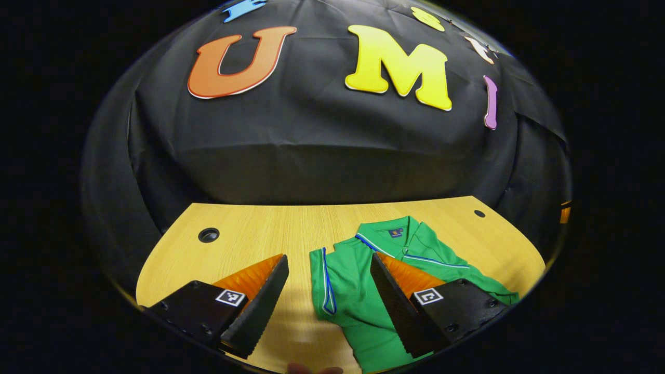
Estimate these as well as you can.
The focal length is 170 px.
**Question:** What's the depth to the spot at pixel x=242, y=94 (inches)? Return JSON.
**Answer:** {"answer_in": 11.0}

**Question:** What's the depth to the wooden table at x=260, y=234 (inches)? Return JSON.
**Answer:** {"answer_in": 12.5}

**Question:** What's the depth to the spot at pixel x=426, y=237 (inches)? Return JSON.
**Answer:** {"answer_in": 12.4}

**Question:** What's the depth to the spot at pixel x=267, y=185 (inches)? Return JSON.
**Answer:** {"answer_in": 15.4}

**Question:** What's the depth to the green polo shirt at x=358, y=296 (inches)? Return JSON.
**Answer:** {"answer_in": 7.6}

**Question:** What's the depth to the spot at pixel x=276, y=110 (inches)? Return JSON.
**Answer:** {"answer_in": 12.3}

